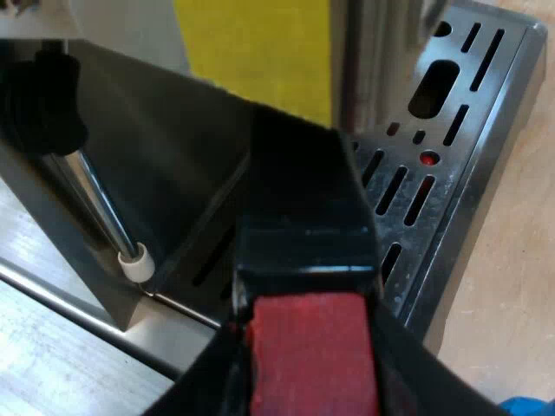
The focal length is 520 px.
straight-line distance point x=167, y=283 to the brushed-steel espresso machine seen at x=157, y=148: 7.1 cm
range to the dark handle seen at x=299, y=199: 10.1 cm
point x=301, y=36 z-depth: 7.1 cm
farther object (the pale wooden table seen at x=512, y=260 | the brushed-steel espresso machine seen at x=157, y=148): the pale wooden table
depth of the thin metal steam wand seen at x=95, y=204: 19.6 cm
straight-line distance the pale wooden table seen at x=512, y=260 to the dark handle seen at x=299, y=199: 26.4 cm
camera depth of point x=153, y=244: 24.7 cm
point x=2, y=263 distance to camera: 27.8 cm
